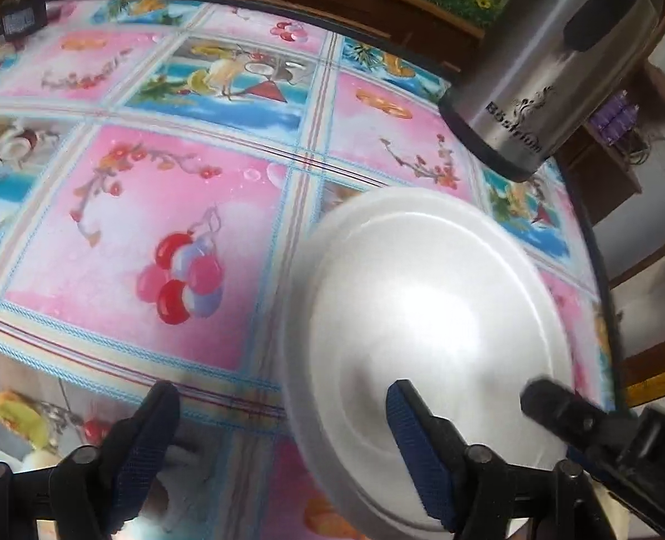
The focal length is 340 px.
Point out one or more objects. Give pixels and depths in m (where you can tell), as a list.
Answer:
- tall steel flask (549, 52)
- white foam bowl (432, 330): 0.169 m
- small dark box (21, 19)

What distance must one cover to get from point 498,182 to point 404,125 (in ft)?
0.34

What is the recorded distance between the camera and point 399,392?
104 millimetres

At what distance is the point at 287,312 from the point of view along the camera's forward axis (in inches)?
3.85

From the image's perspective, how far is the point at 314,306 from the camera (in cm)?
10.7

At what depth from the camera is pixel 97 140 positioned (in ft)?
0.53

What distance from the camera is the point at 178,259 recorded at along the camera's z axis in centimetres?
14.8

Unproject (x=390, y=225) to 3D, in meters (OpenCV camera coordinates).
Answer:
(0.024, -0.018, 0.140)

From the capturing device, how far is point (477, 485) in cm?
6.3

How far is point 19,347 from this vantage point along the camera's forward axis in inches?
3.93

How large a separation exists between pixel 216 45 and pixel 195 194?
0.18 metres

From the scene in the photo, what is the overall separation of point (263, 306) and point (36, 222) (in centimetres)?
13.0

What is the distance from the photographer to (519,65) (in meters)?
0.23

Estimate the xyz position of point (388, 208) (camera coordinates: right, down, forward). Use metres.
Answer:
(0.023, -0.025, 0.137)

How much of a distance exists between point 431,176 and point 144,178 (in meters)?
0.20

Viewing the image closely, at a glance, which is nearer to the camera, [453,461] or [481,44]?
[453,461]

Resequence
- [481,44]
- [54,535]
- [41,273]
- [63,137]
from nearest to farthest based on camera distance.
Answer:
[54,535] < [41,273] < [63,137] < [481,44]

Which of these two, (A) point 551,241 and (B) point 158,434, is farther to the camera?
(A) point 551,241
